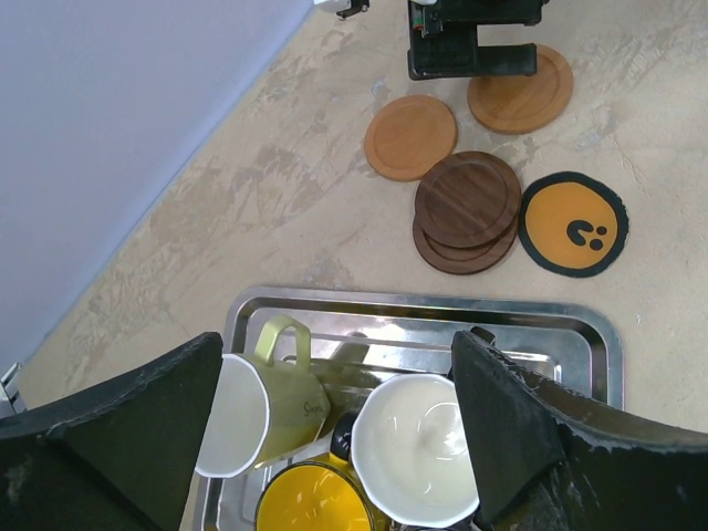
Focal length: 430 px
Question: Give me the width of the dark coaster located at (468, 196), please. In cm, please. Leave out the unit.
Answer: 8.9

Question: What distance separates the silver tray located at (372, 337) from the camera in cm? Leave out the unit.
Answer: 38.8

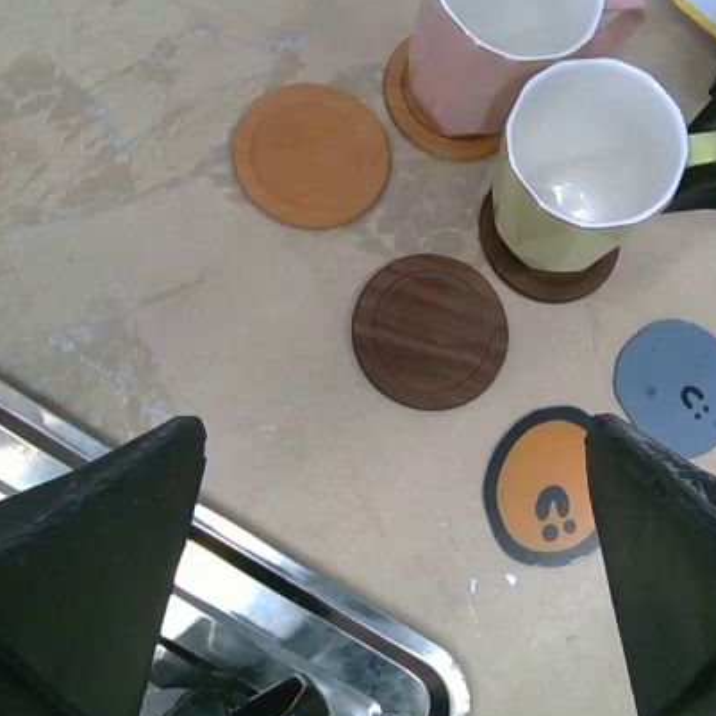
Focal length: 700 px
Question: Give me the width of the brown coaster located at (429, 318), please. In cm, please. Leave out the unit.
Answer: 9.0

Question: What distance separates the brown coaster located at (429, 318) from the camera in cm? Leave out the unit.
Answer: 39.7

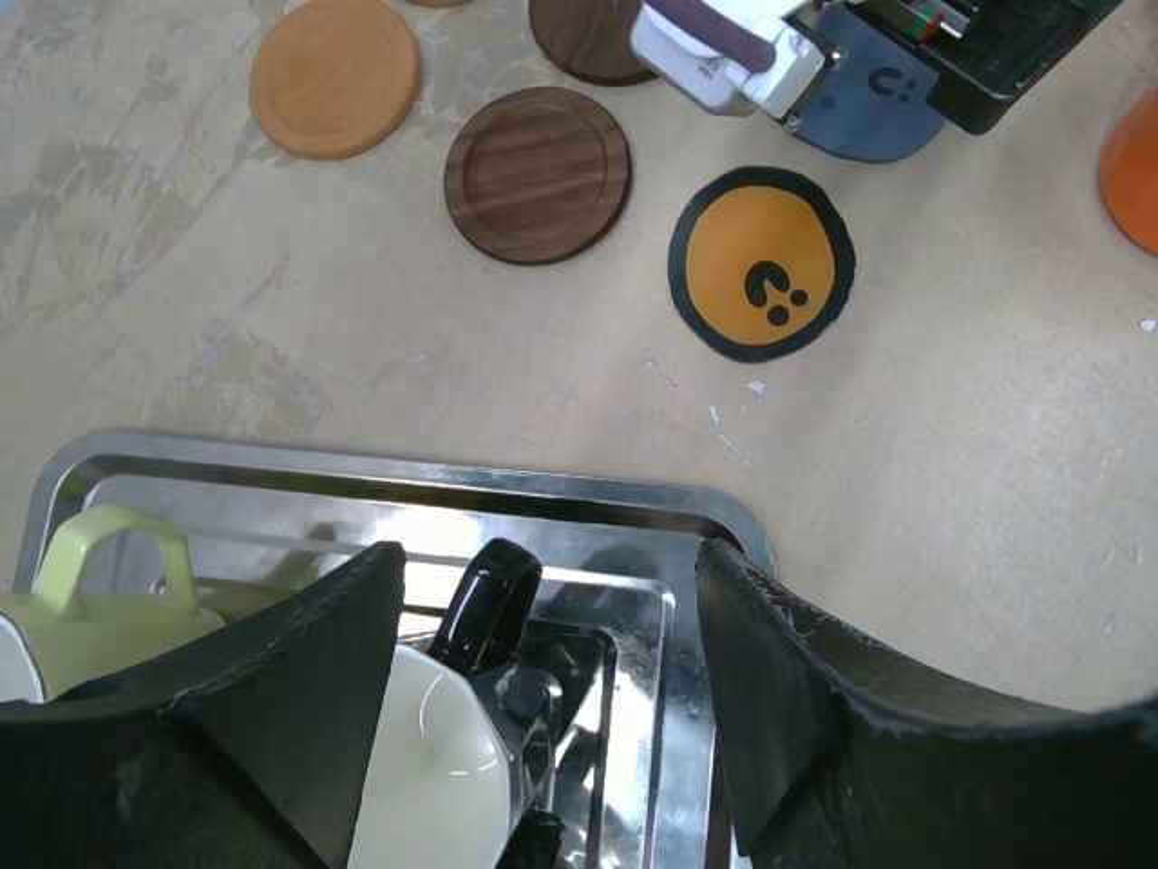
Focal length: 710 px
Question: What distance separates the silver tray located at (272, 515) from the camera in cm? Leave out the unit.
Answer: 32.9

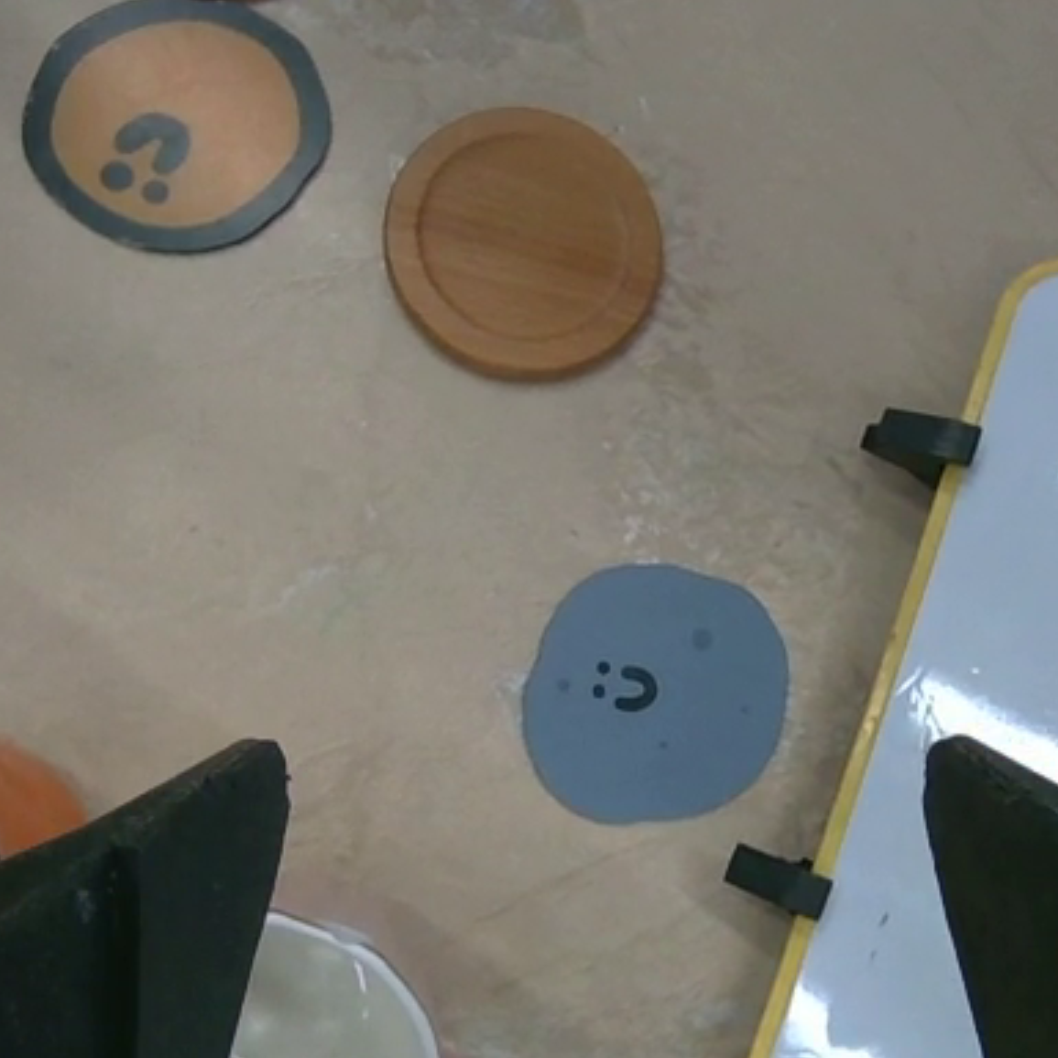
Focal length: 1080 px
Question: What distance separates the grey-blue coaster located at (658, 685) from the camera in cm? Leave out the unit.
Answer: 34.9

